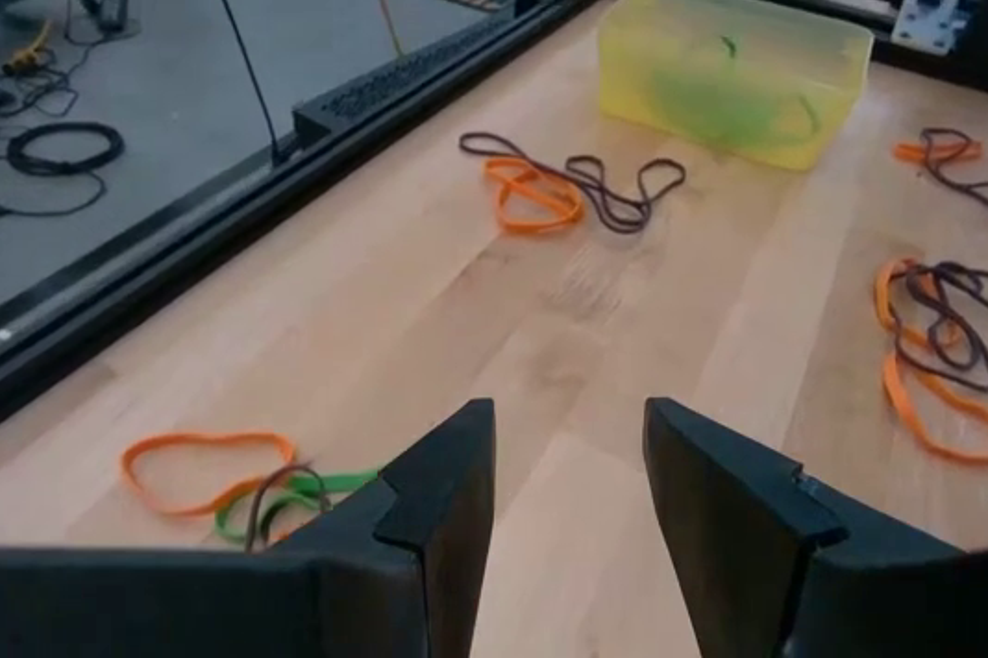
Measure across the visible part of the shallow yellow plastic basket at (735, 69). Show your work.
Actual size ≈ 17.9 cm
Opposite edges: (598, 41), (853, 104)
Size in pixels = √((853 - 598)² + (104 - 41)²) = 263 px
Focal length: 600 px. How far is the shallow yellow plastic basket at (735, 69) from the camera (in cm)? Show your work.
Distance = focal length × actual size / size in pixels = 600 × 17.9 / 263 = 40.8 cm
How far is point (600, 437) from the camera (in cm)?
27.7
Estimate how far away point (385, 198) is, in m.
0.381
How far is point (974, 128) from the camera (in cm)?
49.6
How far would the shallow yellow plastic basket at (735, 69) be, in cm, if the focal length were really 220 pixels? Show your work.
Distance = focal length × actual size / size in pixels = 220 × 17.9 / 263 = 15.0 cm
